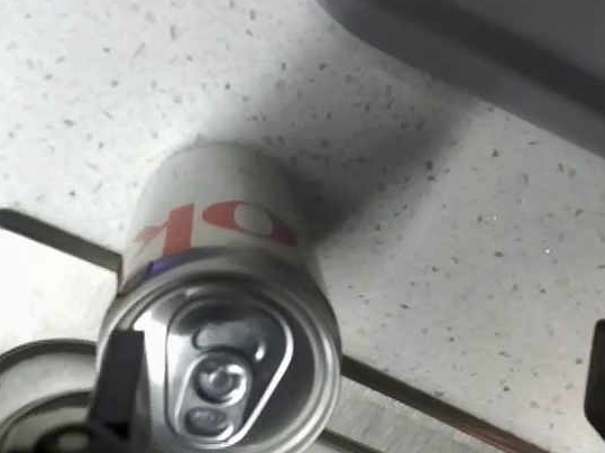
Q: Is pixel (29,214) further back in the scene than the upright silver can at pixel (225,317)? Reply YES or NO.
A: YES
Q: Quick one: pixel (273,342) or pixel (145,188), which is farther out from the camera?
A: Looking at pixel (145,188) and pixel (273,342), the one further back is pixel (145,188).
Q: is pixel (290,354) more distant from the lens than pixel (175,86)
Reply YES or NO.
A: NO
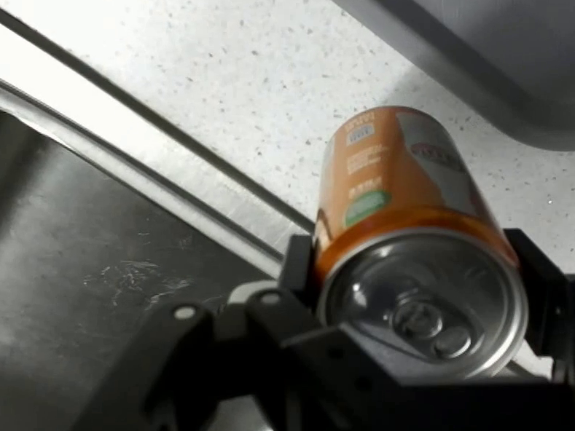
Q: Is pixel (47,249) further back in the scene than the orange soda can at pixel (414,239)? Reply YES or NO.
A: YES
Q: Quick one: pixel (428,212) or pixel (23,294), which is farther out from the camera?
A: Looking at pixel (23,294) and pixel (428,212), the one further back is pixel (23,294).
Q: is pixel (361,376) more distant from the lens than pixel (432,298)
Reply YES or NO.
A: NO
